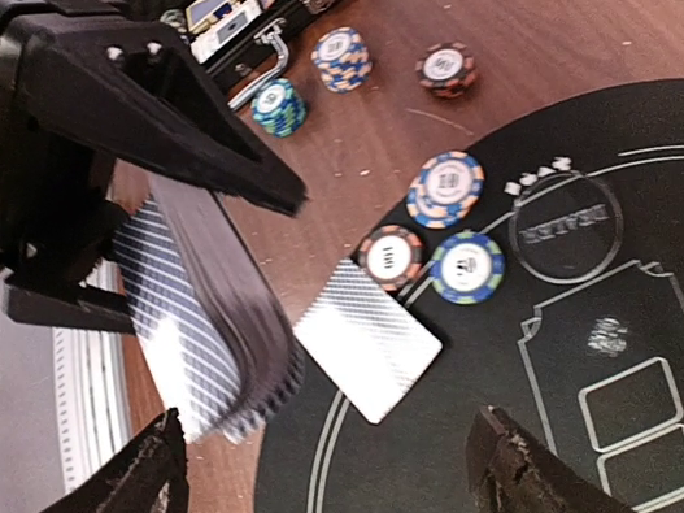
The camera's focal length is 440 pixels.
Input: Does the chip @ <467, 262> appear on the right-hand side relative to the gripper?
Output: yes
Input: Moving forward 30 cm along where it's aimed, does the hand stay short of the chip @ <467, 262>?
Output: no
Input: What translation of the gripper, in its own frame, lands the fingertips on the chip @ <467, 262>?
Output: 7.6 cm to the right / 3.5 cm down / 13.4 cm forward
